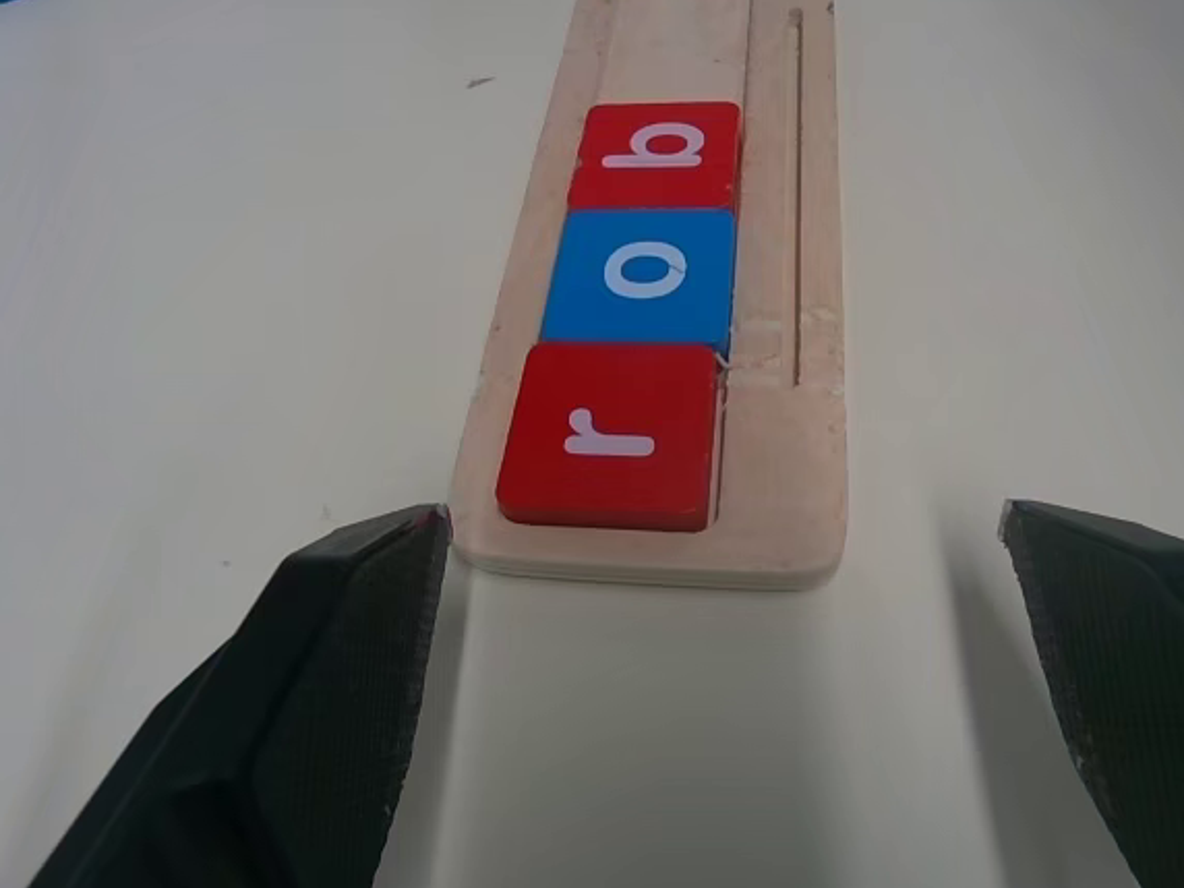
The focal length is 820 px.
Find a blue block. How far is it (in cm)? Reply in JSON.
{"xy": [642, 276], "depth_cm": 14.0}
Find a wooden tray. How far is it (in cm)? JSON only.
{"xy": [665, 30], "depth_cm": 19.1}
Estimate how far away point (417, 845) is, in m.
0.105
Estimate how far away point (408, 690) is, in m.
0.090
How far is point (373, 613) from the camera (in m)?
0.081
